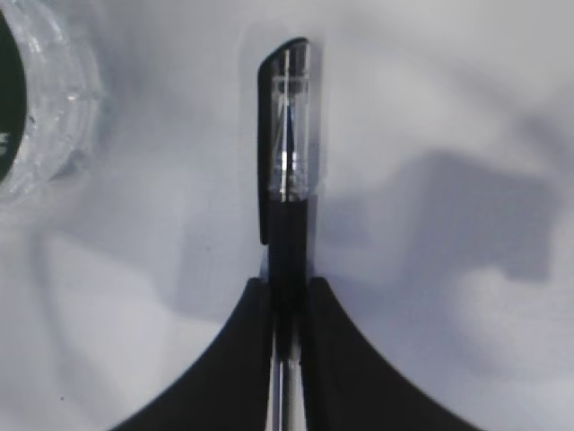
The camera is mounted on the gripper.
Between the spot at (61, 349) and the spot at (160, 409), which is at greater depth?
the spot at (61, 349)
distance camera the spot at (446, 28)
(in cm) A rough figure will do.
roughly 10 centimetres
What's the depth to the spot at (398, 345)? (in cm) A rough figure will do.
roughly 12 centimetres
